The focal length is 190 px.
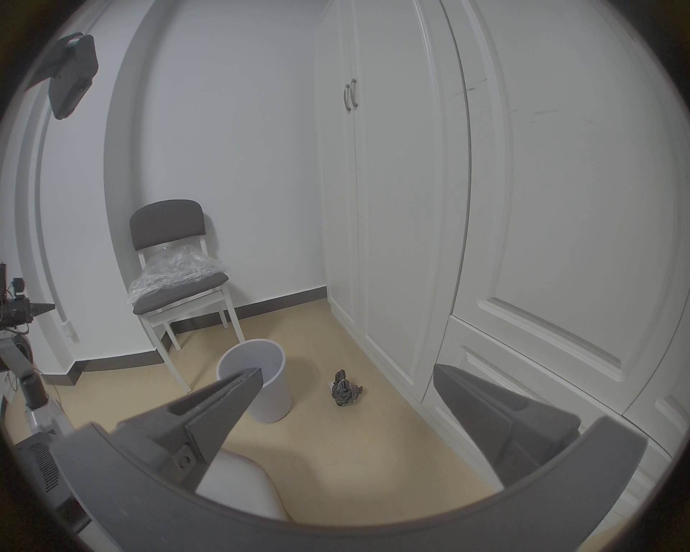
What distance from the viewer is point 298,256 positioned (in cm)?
120.1

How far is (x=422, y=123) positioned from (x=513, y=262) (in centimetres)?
32.6

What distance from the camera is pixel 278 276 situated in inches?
46.63

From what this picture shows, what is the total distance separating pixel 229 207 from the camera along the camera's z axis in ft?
2.977

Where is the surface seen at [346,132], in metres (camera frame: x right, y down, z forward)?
(0.008, -0.517, 0.558)

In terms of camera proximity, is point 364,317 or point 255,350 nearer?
point 255,350

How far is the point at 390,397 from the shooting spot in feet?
2.042

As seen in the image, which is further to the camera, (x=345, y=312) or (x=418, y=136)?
(x=345, y=312)

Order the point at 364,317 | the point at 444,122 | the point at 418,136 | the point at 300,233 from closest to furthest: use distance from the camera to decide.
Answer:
the point at 444,122, the point at 418,136, the point at 364,317, the point at 300,233

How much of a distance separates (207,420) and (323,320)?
111.8 centimetres

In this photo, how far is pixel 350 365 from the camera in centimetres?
79.2

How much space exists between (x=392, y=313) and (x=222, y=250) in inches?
39.17

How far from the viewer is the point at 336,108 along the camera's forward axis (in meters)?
0.570

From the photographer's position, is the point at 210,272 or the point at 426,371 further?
the point at 210,272

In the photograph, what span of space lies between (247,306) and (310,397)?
0.770m

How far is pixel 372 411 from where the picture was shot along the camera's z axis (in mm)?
574

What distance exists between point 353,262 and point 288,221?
0.599 m

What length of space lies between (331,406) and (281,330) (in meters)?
0.579

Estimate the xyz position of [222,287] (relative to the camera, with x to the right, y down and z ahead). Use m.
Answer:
(-0.488, 0.043, 0.663)

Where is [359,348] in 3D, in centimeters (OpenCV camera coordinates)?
(7.4, 35.6, 89.0)

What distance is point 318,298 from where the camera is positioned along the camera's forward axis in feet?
4.516

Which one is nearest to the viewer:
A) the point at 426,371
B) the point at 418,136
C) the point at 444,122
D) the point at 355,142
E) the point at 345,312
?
the point at 444,122

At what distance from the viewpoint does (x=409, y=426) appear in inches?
19.80
